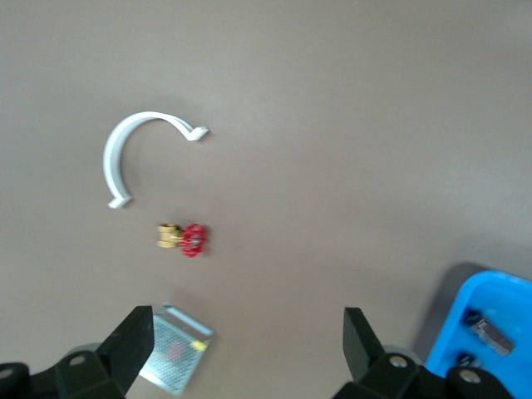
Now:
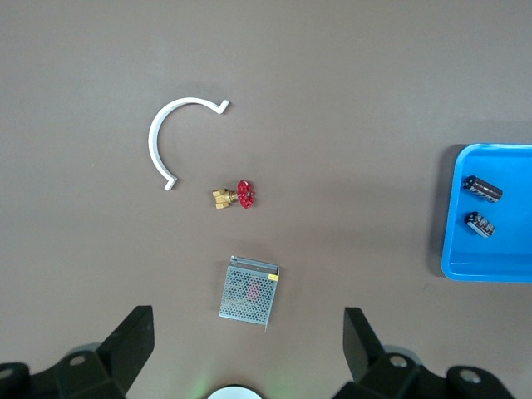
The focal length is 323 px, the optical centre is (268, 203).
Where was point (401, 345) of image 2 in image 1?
out of view
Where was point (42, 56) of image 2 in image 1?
[28, 25]
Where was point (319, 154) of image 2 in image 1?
[295, 220]
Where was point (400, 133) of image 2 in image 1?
[401, 226]
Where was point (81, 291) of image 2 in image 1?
[3, 283]
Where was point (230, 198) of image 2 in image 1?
[178, 239]
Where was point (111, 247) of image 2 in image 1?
[46, 247]
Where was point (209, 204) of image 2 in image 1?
[155, 237]
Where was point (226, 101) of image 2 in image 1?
[204, 129]
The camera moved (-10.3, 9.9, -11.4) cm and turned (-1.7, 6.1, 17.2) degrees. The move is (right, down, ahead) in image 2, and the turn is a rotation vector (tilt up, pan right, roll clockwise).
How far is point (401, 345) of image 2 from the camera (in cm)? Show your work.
Match in image 1: out of view, so can't triangulate
Estimated depth ≈ 68.4 cm
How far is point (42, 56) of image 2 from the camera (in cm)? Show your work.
Match in image 1: (28, 25)
Lens distortion: small
With the camera's turn undone = (28, 25) rotated by (1.7, -6.1, -17.2) degrees = (-85, 88)
Shift in x = -85 - 42 = -127 px
Pixels from centre = -85 - 268 = -353 px
Depth = (focal length × move right - pixels from centre × move ahead) / shift = (323 × (-10.3) - (-353) × (-11.4)) / (-127) = (-3326.9 - 4024.2) / (-127) = -7351.1 / (-127) = 57.9 cm
